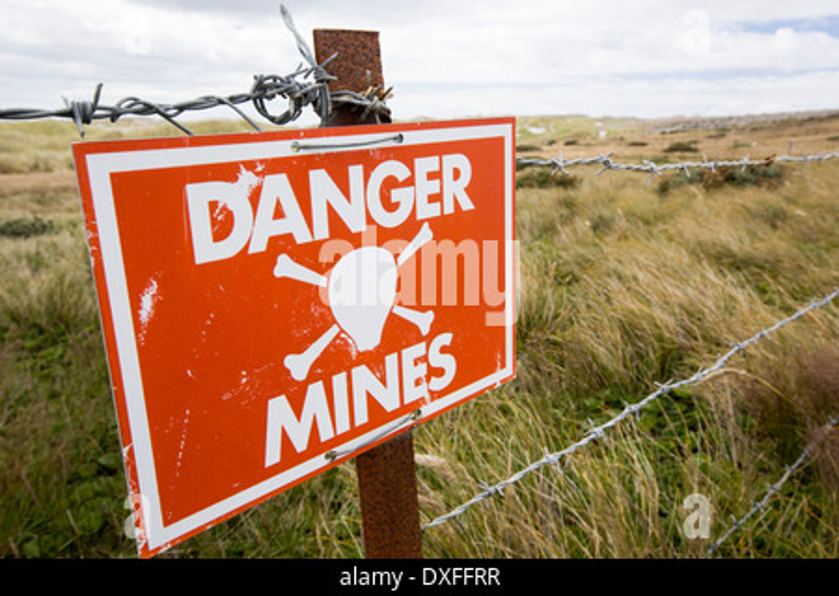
Q1. Could you figure out which of the red warning sign at <293, 298> and the rusty metal post at <399, 451> is farther away?
A1. The rusty metal post is deeper.

Q2. Could you figure out which of the spot at pixel <368, 157> and the spot at pixel <487, 282> is farther away?
A2. The spot at pixel <487, 282> is deeper.

Q3. Could you figure out which of the spot at pixel <366, 295> and the spot at pixel <181, 399> is farther away?
A3. The spot at pixel <366, 295> is deeper.

Q4. Find the distance between the rusty metal post at <399, 451> and the red warning sign at <293, 298>.
A4. roughly 20.7 centimetres

Q5. The spot at pixel <366, 295> is how far from the spot at pixel <181, 399>?
A5. Approximately 18.2 centimetres.

Q6. How far does the spot at pixel <368, 157> sit from the spot at pixel <487, 282>?
A6. 20.7 centimetres

